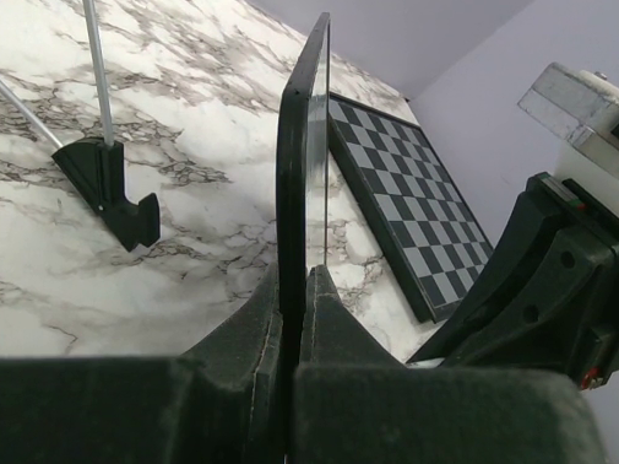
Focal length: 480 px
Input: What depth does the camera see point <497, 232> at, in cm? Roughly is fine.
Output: Looks like 85 centimeters.
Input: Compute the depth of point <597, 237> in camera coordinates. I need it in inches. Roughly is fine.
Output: Looks like 8 inches.
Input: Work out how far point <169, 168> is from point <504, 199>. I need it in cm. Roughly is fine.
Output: The distance is about 66 centimeters.
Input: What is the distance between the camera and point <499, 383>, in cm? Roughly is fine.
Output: It's about 3 centimeters away.
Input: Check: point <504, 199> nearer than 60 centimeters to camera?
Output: no
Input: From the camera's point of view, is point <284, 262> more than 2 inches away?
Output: yes
